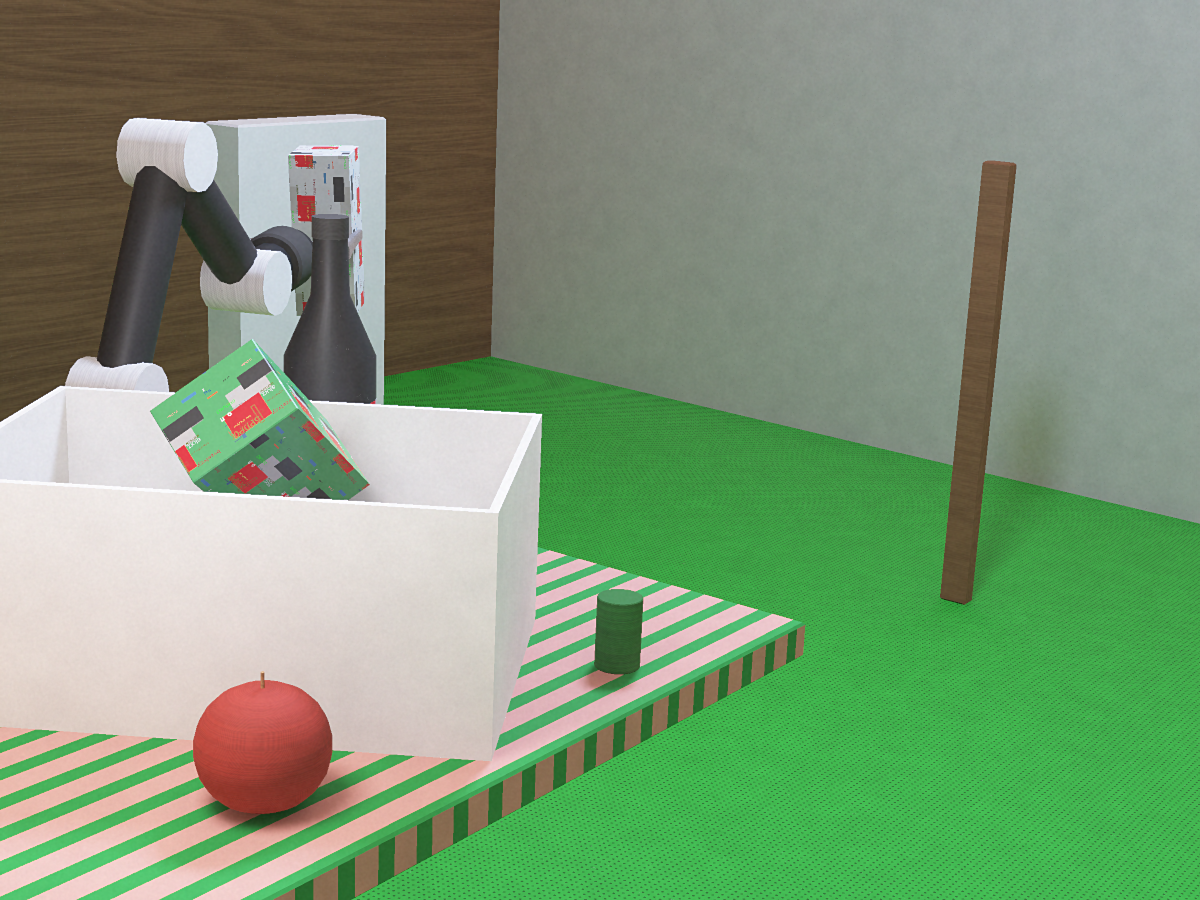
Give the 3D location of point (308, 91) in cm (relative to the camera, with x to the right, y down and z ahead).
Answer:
(-78.5, -96.5, 470.3)

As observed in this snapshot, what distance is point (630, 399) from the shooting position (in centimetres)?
497.7

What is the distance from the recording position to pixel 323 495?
4.200ft

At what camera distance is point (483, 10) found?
5131mm

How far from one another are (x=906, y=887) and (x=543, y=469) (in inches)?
80.56

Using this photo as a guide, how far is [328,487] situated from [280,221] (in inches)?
68.63

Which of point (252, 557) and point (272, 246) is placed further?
point (272, 246)

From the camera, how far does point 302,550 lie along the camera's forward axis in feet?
3.65

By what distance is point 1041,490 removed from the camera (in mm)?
4241

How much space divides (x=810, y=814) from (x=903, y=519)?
1523 mm

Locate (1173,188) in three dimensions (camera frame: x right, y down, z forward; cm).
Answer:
(129.1, -58.9, 393.3)

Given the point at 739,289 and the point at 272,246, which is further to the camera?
the point at 739,289

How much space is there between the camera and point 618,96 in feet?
16.21

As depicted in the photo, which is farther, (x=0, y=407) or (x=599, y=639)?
(x=0, y=407)

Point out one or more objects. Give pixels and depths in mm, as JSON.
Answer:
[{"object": "box", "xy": [256, 433], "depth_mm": 1174}]

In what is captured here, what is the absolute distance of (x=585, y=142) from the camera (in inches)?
198.84

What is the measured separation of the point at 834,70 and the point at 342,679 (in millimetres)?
3592

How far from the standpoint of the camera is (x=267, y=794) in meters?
1.03
